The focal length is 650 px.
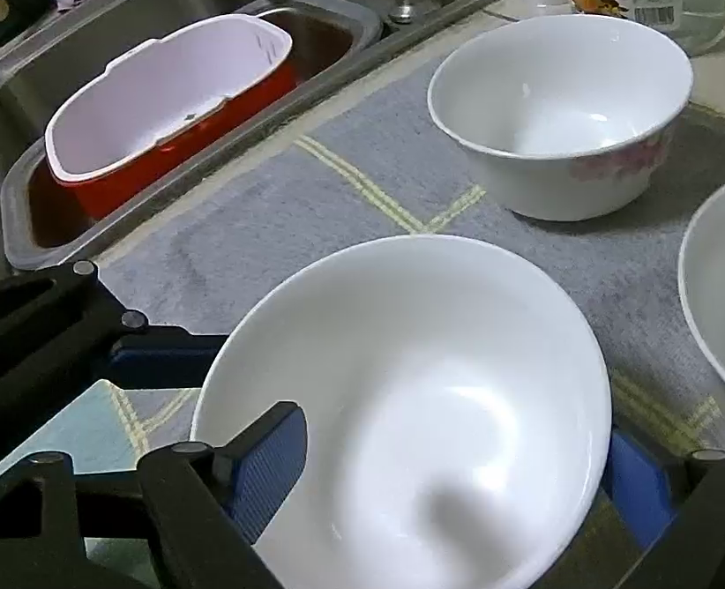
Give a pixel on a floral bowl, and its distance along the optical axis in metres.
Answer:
(562, 122), 0.295 metres

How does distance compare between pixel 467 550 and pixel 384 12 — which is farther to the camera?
pixel 384 12

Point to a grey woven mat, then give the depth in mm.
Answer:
(315, 210), 318 mm

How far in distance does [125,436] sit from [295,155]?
0.176m

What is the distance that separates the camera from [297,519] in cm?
17.2

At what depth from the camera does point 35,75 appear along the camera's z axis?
0.786m

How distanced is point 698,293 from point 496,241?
0.345ft

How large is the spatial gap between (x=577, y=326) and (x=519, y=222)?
0.134m

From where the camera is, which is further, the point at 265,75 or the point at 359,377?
the point at 265,75

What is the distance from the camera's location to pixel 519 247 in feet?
0.855

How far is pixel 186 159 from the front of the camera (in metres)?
0.405

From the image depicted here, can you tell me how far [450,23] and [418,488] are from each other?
1.116ft

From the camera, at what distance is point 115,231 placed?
36.2 centimetres

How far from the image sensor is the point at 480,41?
27.9 centimetres

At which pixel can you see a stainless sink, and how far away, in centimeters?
(33, 86), 78.8 centimeters

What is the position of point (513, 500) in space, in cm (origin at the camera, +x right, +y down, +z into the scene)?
(3.7, 5.3, 15.8)

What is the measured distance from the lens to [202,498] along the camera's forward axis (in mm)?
84

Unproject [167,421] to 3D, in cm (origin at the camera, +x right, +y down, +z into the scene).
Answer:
(-8.1, 5.2, 25.8)

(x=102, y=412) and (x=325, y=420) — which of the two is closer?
(x=325, y=420)

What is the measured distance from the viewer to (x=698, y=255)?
0.579 feet
